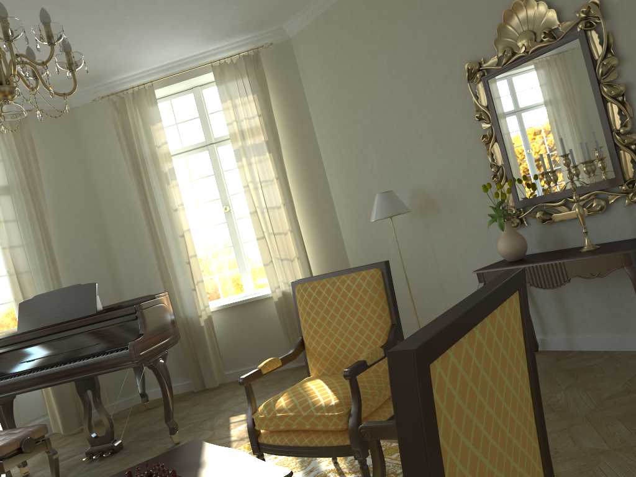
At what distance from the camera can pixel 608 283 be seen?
3841 mm

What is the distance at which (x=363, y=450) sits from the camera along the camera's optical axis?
238cm

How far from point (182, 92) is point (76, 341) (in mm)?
3345

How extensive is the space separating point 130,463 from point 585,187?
3887 mm

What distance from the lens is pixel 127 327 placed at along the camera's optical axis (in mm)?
4288

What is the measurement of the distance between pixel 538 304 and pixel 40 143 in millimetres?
5381

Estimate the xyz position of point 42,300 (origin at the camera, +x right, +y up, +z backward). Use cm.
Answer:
(-227, -51, -454)

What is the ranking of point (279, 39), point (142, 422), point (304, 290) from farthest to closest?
point (279, 39), point (142, 422), point (304, 290)

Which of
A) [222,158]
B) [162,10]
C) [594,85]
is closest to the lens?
[594,85]

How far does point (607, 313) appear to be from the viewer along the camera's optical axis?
153 inches

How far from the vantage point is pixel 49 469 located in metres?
4.60

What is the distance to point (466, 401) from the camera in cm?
98

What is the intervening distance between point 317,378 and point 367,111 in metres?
3.17

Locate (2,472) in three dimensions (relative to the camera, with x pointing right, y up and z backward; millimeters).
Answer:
(-1936, -1440, -3384)

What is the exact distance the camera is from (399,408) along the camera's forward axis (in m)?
0.83

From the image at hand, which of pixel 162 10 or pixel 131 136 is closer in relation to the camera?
pixel 162 10

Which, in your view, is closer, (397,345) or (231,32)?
(397,345)

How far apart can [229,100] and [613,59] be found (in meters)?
3.80

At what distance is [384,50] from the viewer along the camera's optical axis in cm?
501

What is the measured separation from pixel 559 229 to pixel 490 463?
3356 mm

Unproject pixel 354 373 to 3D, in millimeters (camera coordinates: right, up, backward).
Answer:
(159, -592, -2415)

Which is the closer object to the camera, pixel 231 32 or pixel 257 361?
pixel 231 32

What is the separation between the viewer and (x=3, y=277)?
585 centimetres
